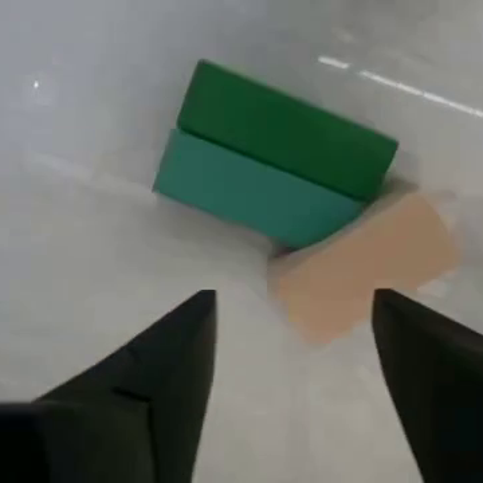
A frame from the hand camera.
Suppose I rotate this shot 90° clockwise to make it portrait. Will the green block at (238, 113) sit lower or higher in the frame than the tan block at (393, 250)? Higher
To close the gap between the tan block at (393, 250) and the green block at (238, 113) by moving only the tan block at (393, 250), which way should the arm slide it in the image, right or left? Left
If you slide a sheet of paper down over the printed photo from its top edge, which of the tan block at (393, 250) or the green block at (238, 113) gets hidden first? The green block
